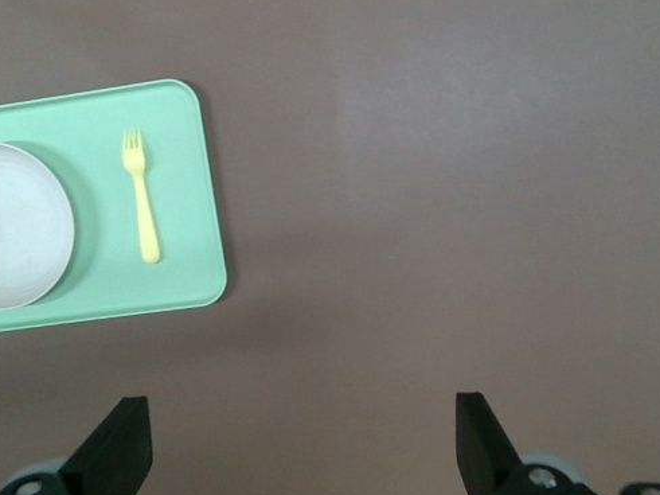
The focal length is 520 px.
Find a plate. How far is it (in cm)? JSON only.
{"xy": [19, 229], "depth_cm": 62.0}
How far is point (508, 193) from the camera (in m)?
0.59
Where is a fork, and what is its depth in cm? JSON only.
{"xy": [141, 198], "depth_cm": 60.9}
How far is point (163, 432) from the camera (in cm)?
64.4
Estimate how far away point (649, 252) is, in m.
0.59
